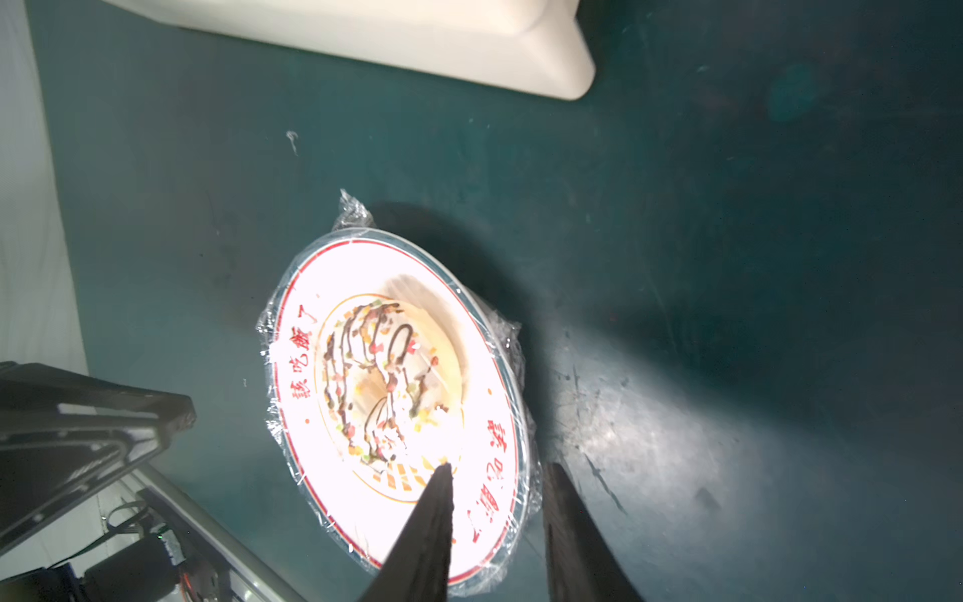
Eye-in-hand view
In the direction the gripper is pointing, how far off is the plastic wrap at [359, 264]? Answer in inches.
about 3.5 in
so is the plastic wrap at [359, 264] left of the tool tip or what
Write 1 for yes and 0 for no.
1
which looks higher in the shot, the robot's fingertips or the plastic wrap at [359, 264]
the plastic wrap at [359, 264]
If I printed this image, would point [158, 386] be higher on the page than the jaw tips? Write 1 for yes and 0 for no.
1
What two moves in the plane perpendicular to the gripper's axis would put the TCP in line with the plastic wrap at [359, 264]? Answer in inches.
left: 2.6 in and up: 1.1 in
